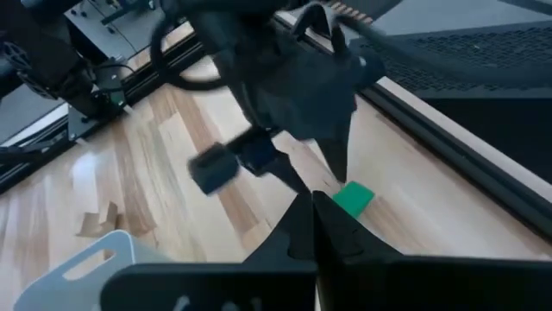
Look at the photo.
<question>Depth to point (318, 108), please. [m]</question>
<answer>0.156 m</answer>
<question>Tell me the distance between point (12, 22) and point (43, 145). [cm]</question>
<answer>23.8 cm</answer>
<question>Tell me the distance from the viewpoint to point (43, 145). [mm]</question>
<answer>523 mm</answer>
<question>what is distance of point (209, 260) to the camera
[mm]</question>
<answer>313 mm</answer>
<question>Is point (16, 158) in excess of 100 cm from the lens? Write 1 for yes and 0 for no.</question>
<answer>0</answer>
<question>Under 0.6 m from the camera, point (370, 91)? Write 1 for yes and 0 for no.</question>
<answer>1</answer>
